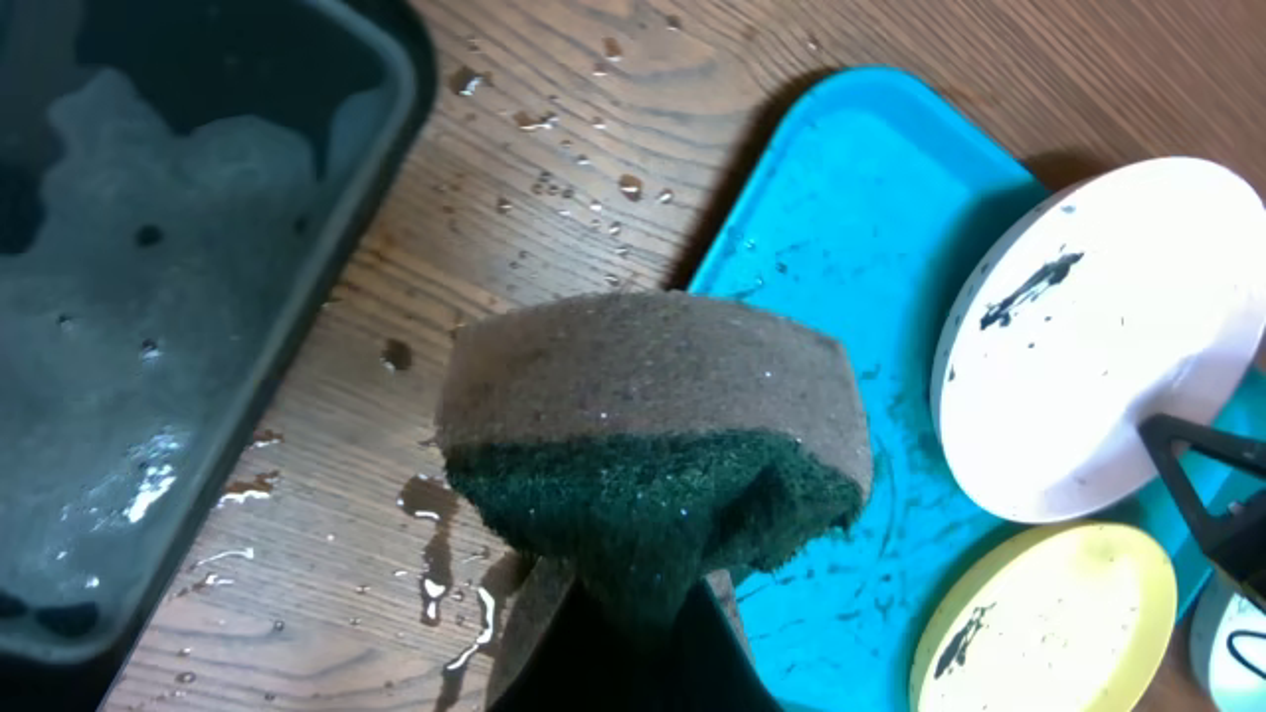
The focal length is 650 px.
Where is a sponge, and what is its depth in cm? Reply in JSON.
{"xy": [657, 444], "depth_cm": 7.3}
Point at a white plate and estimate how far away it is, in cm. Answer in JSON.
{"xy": [1100, 335], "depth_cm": 32.6}
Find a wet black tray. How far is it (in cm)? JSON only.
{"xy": [212, 117], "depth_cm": 20.4}
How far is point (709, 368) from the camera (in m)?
0.079
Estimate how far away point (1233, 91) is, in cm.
32.4
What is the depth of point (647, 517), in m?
0.075
